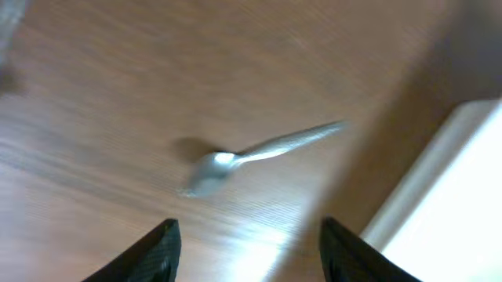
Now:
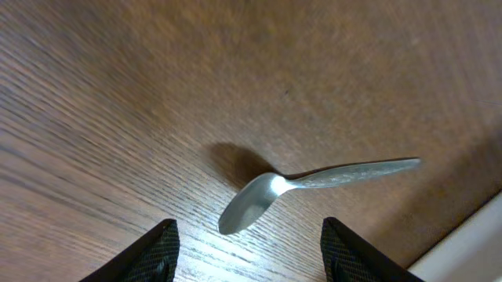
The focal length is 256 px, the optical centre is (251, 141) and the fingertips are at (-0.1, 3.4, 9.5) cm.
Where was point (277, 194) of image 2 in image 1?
[231, 167]
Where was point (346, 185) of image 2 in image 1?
[287, 152]
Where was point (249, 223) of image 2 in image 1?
[212, 189]
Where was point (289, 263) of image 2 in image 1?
[264, 222]
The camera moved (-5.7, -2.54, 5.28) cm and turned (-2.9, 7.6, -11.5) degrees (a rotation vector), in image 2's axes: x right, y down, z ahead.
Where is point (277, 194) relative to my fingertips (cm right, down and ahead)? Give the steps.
Same point in image 1: (231, 167)
Lens distortion: small
Without the rotation = (231, 167) rotated by (2.9, -7.6, 11.5) degrees = (193, 146)
Disparity in x = 193 − 277 = -84 px
Pixels from centre = 193 − 251 = -58 px
Depth = (focal length × move right − pixels from centre × move ahead) / disparity = (256 × (-5.7) − (-58) × 5.28) / (-84) = (-1459.2 − (-306.24)) / (-84) = -1152.96 / (-84) = 13.7 cm
Right of the camera = (x − centre x) × depth / focal length = (277 − 251) × 13.7 / 256 = 1.4 cm
Down from the camera = (y − centre y) × depth / focal length = (194 − 141) × 13.7 / 256 = 2.8 cm
From the fingertips = (right, down, depth) − fingertips = (1.4, 2.8, 13.7) − (-0.1, 3.4, 9.5) = (1.5, -0.6, 4.2) cm
If I closed now, would that point be between the fingertips? no
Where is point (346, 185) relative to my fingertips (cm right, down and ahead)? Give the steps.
Same point in image 1: (287, 152)
Lens distortion: small
Without the rotation = (287, 152) rotated by (2.9, -7.6, 11.5) degrees = (251, 143)
Disparity in x = 251 − 346 = -95 px
Pixels from centre = 251 − 251 = 0 px
Depth = (focal length × move right − pixels from centre × move ahead) / disparity = (256 × (-5.7) − 0 × 5.28) / (-95) = (-1459.2 − 0) / (-95) = -1459.2 / (-95) = 15.4 cm
Right of the camera = (x − centre x) × depth / focal length = (346 − 251) × 15.4 / 256 = 5.7 cm
Down from the camera = (y − centre y) × depth / focal length = (185 − 141) × 15.4 / 256 = 2.6 cm
From the fingertips = (right, down, depth) − fingertips = (5.7, 2.6, 15.4) − (-0.1, 3.4, 9.5) = (5.8, -0.8, 5.9) cm
If I closed now, would that point be between the fingertips? no
